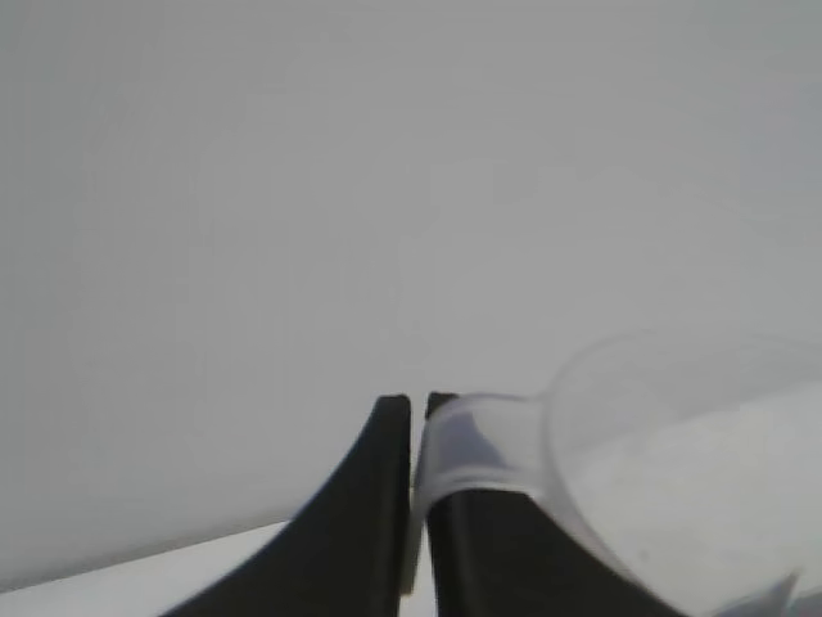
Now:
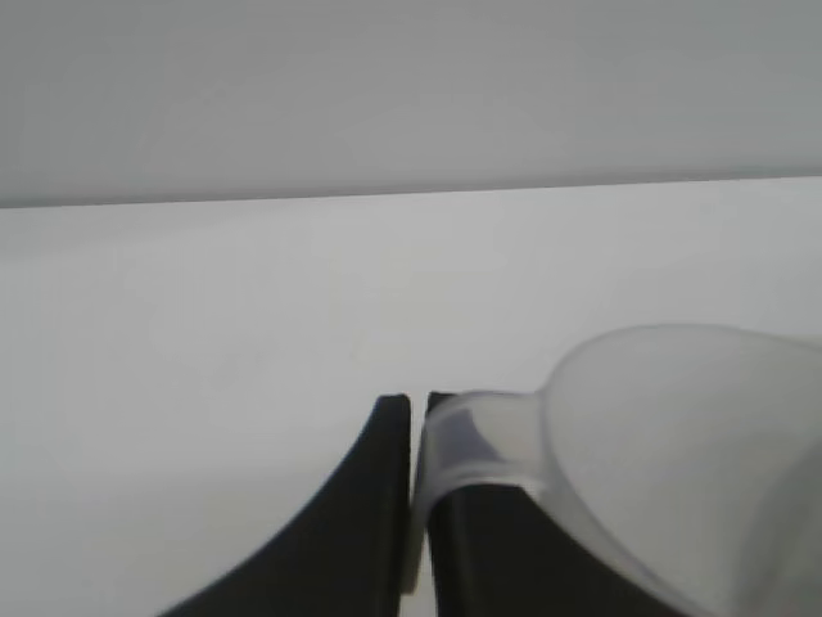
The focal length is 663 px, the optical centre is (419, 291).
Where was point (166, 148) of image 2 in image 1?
[34, 534]
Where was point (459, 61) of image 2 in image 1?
[315, 414]
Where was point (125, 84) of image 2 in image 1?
out of view
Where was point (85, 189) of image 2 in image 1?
out of view
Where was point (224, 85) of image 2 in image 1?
[93, 468]
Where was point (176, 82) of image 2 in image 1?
[45, 474]
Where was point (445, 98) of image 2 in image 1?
[307, 445]
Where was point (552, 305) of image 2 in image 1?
out of view
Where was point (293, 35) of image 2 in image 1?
[158, 417]
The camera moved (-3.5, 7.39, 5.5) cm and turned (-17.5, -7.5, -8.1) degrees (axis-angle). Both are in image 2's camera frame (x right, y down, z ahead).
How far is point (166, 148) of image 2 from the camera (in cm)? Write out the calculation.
In image 1: (34, 534)
Lens distortion: small
Corrected for the turn = (34, 534) rotated by (17.5, 7.5, 8.1) degrees = (144, 270)
Disparity in y = 270 - 148 = 122 px
Pixels from centre = 270 - 291 = -21 px
Depth = (focal length * move down - pixels from centre * move ahead) / disparity = (663 * 7.39 - (-21) * 5.5) / 122 = (4899.57 - (-115.5)) / 122 = 5015.07 / 122 = 41.1 cm
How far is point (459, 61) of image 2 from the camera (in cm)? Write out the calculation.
In image 1: (315, 414)
Lens distortion: small
Corrected for the turn = (315, 414) rotated by (17.5, 7.5, 8.1) degrees = (402, 200)
Disparity in y = 200 - 61 = 139 px
Pixels from centre = 200 - 291 = -91 px
Depth = (focal length * move down - pixels from centre * move ahead) / disparity = (663 * 7.39 - (-91) * 5.5) / 139 = (4899.57 - (-500.5)) / 139 = 5400.07 / 139 = 38.8 cm
